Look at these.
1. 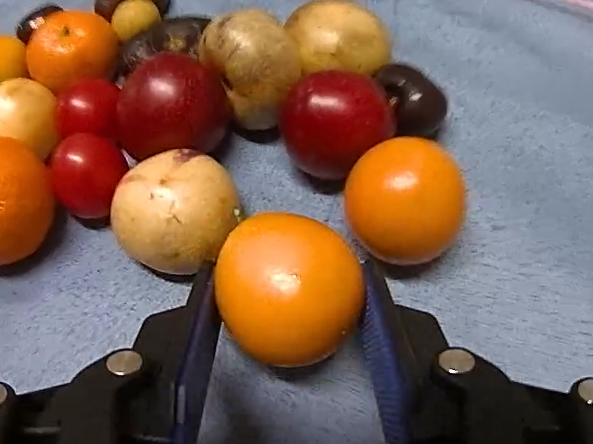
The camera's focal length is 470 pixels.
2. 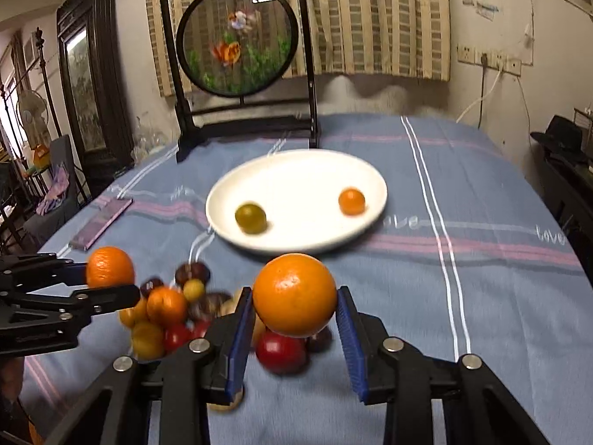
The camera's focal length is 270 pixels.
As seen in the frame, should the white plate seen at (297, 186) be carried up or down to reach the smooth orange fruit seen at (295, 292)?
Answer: down
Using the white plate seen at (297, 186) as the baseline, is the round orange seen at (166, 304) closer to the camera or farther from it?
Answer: closer
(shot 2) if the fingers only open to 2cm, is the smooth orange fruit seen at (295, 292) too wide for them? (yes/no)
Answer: yes
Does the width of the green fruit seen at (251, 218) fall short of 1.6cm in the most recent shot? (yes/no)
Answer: no
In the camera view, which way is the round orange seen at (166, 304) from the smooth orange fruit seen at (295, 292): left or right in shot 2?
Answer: left
